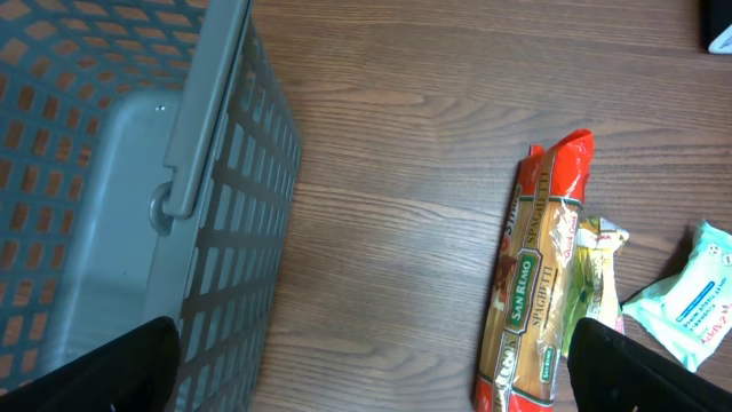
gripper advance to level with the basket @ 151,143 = 34.9 centimetres
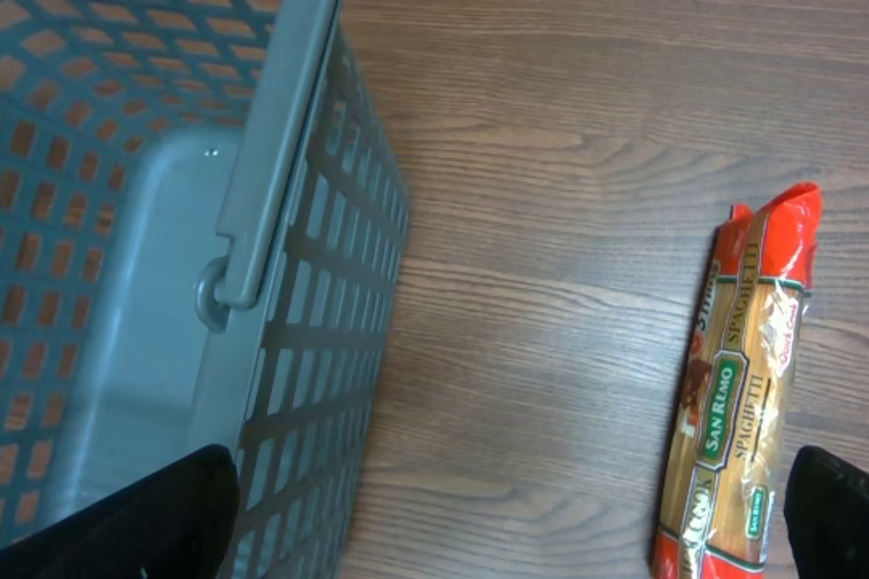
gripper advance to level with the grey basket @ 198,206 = 35.9 centimetres
